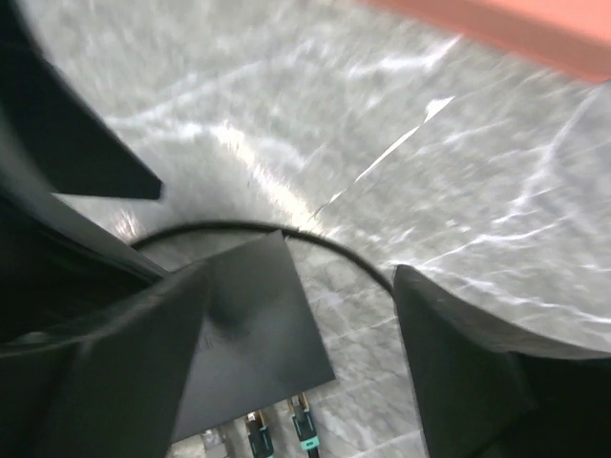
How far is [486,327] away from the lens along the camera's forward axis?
8.4cm

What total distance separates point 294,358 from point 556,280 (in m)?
0.189

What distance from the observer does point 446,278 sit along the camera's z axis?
0.262 metres

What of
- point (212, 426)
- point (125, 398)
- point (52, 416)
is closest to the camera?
point (52, 416)

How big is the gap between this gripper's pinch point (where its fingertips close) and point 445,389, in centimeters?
7.3

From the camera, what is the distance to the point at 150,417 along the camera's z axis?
9.8 centimetres

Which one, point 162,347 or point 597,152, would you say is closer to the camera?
point 162,347

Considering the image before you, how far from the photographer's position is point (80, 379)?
69 mm

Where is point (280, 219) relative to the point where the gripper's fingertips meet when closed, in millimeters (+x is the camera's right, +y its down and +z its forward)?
(-18, -24, 123)

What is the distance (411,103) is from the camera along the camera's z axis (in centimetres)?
28.6

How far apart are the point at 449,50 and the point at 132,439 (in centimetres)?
31.8

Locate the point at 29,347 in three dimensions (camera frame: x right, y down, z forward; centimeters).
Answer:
(-5.0, 2.1, 6.5)

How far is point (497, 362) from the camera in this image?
64 millimetres

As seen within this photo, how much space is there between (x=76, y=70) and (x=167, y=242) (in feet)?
0.538

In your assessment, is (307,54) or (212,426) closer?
(212,426)

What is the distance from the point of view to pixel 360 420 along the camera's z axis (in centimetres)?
24.6

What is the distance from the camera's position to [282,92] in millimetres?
291

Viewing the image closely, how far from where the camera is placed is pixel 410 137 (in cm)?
28.1

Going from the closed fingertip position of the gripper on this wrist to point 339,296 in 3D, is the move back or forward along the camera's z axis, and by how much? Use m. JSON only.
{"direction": "forward", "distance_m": 0.112}

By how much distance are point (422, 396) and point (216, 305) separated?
0.157m

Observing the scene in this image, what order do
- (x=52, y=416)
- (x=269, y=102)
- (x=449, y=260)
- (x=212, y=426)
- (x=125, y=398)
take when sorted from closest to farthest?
1. (x=52, y=416)
2. (x=125, y=398)
3. (x=212, y=426)
4. (x=449, y=260)
5. (x=269, y=102)

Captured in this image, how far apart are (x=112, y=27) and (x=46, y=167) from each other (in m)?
0.192

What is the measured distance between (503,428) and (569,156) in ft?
0.911

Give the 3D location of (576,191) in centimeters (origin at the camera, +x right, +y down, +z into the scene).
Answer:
(19.2, -2.6, 27.1)

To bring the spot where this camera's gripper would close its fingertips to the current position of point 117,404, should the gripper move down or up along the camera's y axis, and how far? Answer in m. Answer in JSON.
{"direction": "down", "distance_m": 0.020}

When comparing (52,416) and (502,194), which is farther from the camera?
(502,194)

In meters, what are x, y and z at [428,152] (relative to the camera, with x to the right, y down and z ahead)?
(0.086, -0.056, 0.279)
